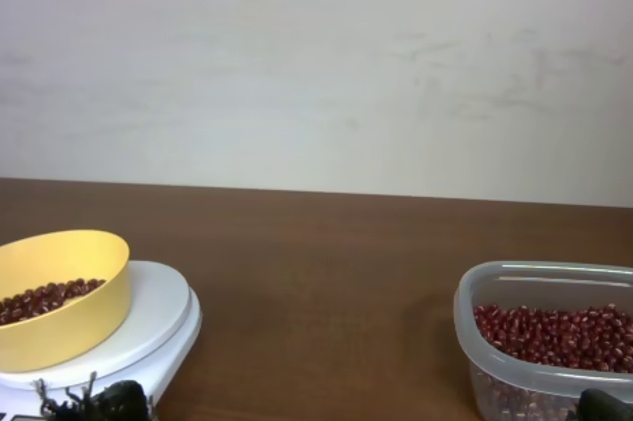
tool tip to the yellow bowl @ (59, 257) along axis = 23.8 centimeters
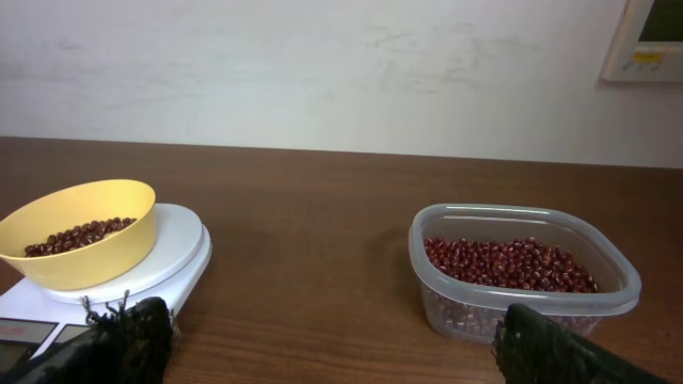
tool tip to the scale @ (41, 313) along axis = 13.9 centimeters
